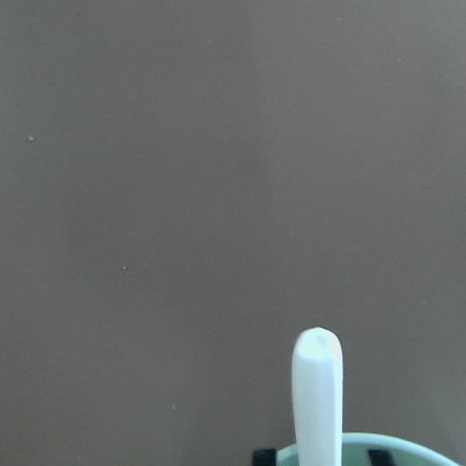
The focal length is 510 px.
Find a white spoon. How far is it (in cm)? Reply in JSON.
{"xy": [316, 364], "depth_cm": 24.3}
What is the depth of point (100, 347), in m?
0.267
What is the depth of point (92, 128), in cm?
28.5
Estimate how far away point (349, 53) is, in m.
0.261
